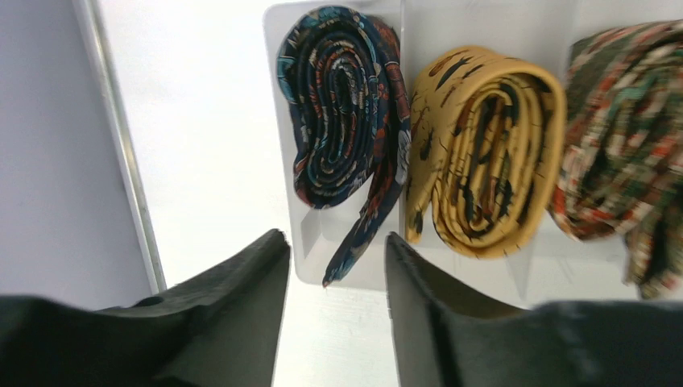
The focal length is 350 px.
1. After going 3 in forward, am I still short of the tray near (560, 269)?
A: Yes
B: No
B
2. After going 1.9 in forward, am I still short of the strip near (340, 78)?
A: Yes
B: No
A
3. Quick one: lateral offset from the jaws to the tray?
A: left: 6.3 in
B: right: 6.3 in
B
